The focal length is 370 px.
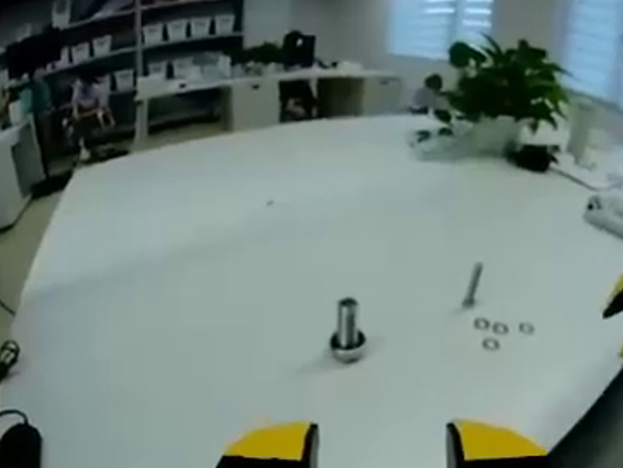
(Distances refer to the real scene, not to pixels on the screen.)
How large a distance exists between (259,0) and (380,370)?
5606mm

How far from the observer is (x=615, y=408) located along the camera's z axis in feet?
0.82

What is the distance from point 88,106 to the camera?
399.9cm

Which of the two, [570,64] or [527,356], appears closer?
[527,356]

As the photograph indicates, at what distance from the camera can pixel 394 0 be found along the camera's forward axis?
3622mm

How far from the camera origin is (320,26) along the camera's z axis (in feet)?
16.45

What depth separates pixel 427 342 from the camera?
1.208 feet

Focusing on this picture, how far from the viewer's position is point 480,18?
258.8 cm

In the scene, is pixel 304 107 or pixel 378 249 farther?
pixel 304 107

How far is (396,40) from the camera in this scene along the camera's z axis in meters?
3.74

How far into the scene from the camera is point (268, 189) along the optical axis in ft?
2.44

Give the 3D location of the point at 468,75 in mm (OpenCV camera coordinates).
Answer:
(420, -457, 891)

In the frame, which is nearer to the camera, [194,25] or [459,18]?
[459,18]

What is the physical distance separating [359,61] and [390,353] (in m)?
4.75

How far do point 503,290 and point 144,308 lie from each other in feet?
1.56

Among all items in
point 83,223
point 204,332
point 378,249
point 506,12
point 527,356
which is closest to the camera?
point 527,356

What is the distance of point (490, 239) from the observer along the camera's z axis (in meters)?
0.55

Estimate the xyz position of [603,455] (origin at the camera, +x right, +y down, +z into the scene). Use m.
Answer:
(0.263, 0.206, 0.211)

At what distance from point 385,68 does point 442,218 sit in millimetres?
3938

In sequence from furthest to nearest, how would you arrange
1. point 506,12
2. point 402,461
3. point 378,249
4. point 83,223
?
1. point 506,12
2. point 83,223
3. point 378,249
4. point 402,461

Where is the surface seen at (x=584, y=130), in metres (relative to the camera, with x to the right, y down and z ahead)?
(0.895, -0.377, 0.947)

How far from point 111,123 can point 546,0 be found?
15.873 feet

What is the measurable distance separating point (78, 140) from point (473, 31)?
4.62 m
